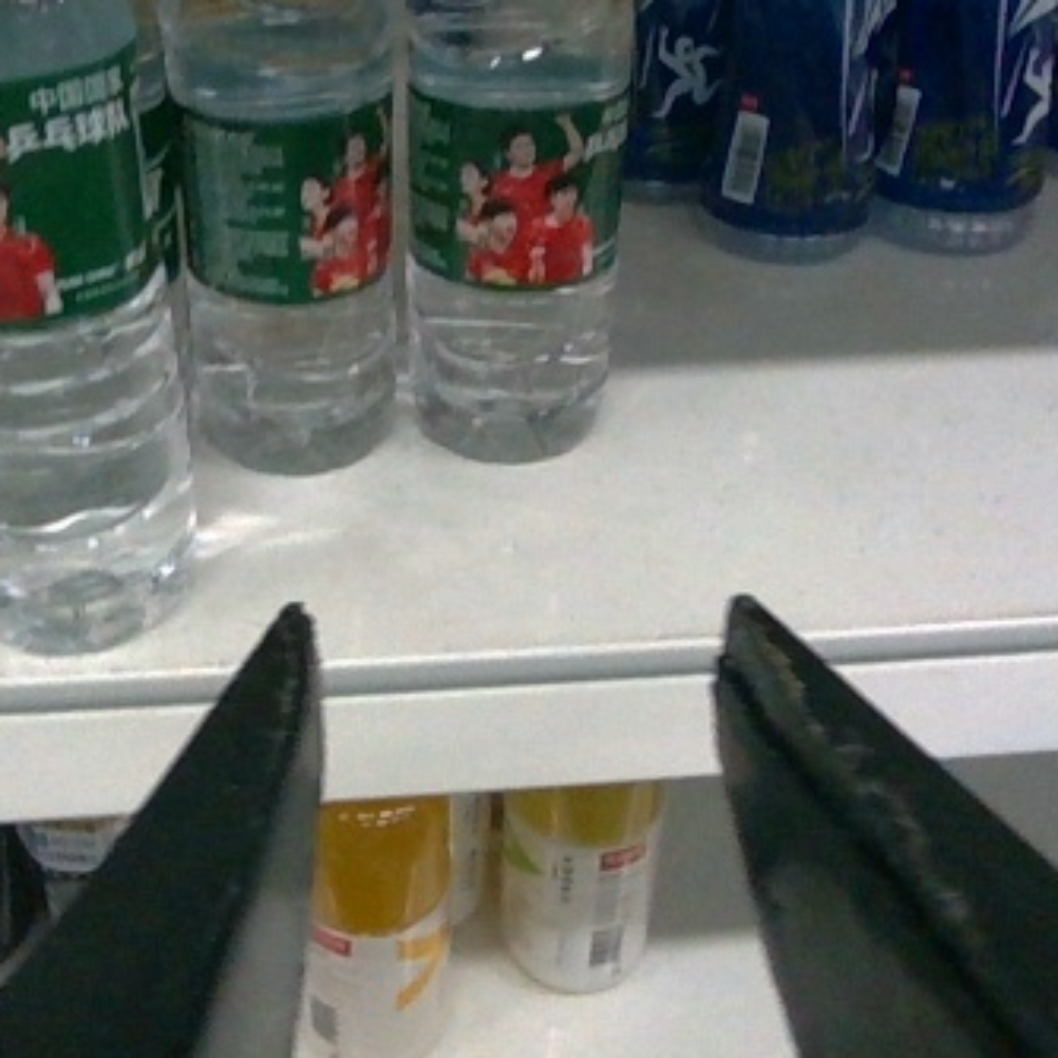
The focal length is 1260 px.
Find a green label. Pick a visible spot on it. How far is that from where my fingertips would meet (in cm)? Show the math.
Where the fingertips would meet: at (507, 639), depth ≈ 10.1 cm
Green label: at (286, 201), depth ≈ 33.6 cm
Forward = object depth − fingertip depth = 33.6 − 10.1 = 23.5 cm
Right of the fingertips ≈ -3.8 cm
Down from the fingertips ≈ -6.4 cm
Straight-line distance = √(forward² + right² + down²) = √(23.5² + (-3.8)² + (-6.4)²) = 24.7 cm
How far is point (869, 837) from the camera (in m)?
0.074
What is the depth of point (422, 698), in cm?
31.3
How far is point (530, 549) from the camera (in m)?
0.357
